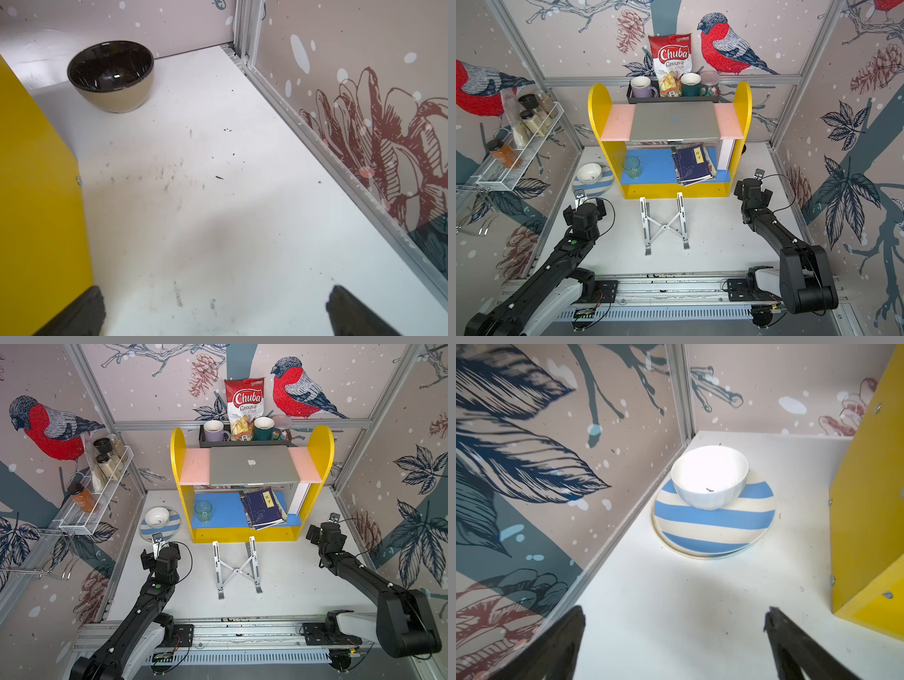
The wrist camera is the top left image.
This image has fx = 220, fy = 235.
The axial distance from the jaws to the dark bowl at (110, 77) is 303 mm.
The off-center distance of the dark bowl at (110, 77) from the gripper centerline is 164 mm left.
